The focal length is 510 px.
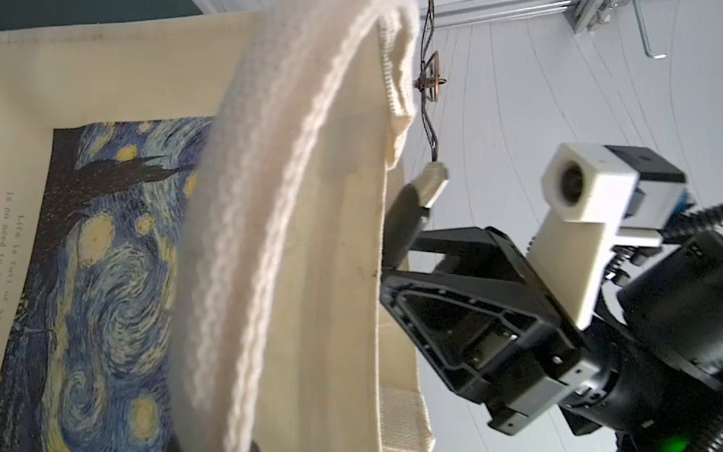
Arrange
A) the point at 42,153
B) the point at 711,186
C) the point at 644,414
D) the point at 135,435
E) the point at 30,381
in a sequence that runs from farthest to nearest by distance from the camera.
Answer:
1. the point at 711,186
2. the point at 644,414
3. the point at 42,153
4. the point at 30,381
5. the point at 135,435

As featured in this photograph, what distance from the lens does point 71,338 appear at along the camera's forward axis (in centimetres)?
24.5

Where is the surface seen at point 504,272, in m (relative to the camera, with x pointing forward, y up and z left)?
(0.331, -0.024, -0.075)

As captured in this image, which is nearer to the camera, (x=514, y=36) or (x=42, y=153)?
(x=42, y=153)

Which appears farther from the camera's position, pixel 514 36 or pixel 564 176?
pixel 514 36

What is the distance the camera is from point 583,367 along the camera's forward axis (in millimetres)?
298

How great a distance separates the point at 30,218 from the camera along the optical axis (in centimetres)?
26.8

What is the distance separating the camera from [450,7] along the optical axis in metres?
0.923

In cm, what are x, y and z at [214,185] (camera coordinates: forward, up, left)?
(7.5, 0.6, 2.2)

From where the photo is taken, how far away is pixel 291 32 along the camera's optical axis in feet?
0.266

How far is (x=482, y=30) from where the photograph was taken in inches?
37.23

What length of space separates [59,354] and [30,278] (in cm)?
5.1

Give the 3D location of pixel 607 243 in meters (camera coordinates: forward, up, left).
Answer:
(0.290, -0.006, -0.110)

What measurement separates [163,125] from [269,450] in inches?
7.17

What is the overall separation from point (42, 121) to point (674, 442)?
15.61 inches

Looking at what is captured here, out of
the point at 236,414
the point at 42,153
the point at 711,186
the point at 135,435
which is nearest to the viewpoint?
the point at 236,414

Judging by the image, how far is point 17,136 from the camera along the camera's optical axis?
10.85 inches

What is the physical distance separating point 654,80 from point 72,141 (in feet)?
2.891

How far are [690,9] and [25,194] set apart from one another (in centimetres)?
96.7

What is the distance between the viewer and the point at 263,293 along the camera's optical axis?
0.257 ft

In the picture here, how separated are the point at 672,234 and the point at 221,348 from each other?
273mm

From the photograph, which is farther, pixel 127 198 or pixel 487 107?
pixel 487 107

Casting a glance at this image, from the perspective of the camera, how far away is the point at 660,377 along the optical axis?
1.124ft
